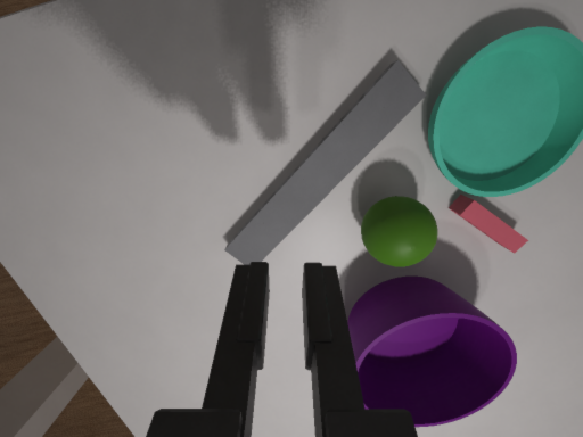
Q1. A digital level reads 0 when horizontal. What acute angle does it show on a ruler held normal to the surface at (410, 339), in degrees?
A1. 90 deg

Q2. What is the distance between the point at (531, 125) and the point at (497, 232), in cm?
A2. 9 cm

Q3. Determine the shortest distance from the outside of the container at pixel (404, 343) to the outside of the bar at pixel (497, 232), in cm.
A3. 6 cm

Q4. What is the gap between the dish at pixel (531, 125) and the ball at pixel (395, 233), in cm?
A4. 3 cm

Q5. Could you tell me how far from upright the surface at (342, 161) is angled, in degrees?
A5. 90 deg

